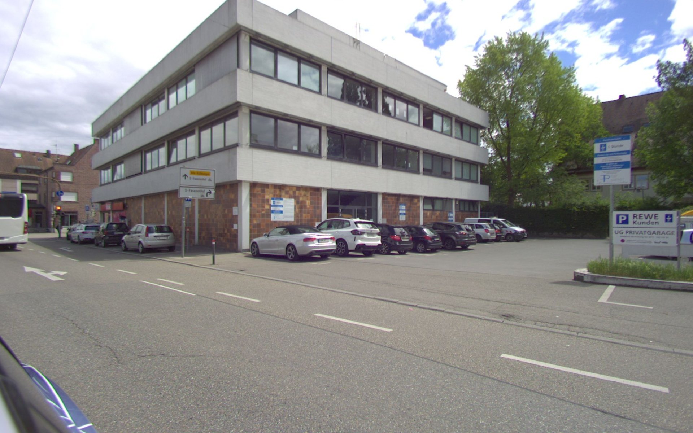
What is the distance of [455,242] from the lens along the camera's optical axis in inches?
828

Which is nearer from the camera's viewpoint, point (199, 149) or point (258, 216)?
point (258, 216)

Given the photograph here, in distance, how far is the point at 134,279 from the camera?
389 inches

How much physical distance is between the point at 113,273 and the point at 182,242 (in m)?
12.2

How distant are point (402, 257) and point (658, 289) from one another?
9.43 meters

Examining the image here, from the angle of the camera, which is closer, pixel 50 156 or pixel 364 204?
pixel 364 204

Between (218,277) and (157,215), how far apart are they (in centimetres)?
1881

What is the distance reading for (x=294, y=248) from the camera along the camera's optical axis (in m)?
13.7

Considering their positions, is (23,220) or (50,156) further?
(50,156)

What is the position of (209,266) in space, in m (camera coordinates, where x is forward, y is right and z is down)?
(12.98, -4.73, 1.79)

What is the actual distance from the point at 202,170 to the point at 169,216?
23.6ft

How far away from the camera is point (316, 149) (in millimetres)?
21489

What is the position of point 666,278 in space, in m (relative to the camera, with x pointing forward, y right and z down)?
(8.06, 7.29, 1.37)

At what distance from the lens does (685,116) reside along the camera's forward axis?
2698cm

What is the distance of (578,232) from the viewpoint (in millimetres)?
34172

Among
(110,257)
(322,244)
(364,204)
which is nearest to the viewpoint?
(322,244)

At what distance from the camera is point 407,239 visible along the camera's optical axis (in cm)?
1810

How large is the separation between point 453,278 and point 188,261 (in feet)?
34.1

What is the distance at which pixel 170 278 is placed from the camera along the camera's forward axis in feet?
33.4

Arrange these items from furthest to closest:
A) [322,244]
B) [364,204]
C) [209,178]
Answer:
[364,204]
[209,178]
[322,244]

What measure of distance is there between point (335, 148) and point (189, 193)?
15.8 m

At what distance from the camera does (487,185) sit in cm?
3962

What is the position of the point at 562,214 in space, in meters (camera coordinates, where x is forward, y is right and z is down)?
(34.86, 21.40, -0.02)
